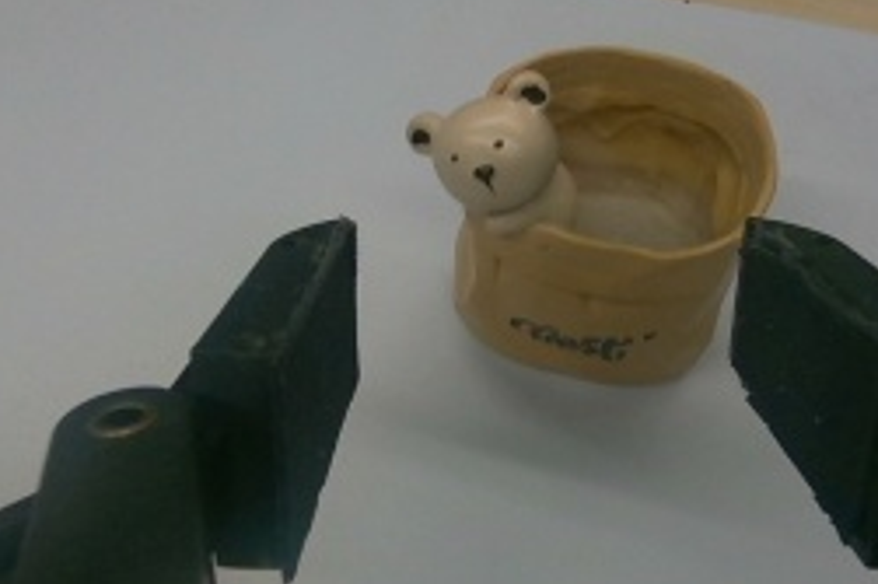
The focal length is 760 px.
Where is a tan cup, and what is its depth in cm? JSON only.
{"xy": [589, 298], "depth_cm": 18.8}
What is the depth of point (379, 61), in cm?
32.3
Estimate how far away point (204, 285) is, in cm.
26.3
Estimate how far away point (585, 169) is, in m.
0.246
